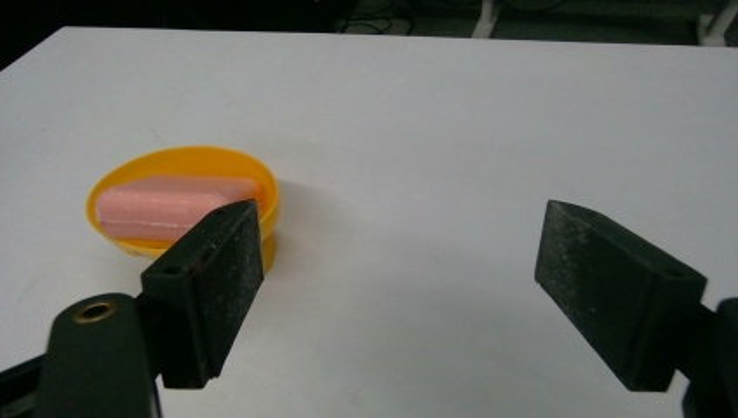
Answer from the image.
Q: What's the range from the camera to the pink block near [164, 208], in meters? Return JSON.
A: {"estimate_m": 0.195}
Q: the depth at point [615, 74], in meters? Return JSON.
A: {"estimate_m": 0.303}
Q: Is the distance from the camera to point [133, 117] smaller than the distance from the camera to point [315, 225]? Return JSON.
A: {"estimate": false}
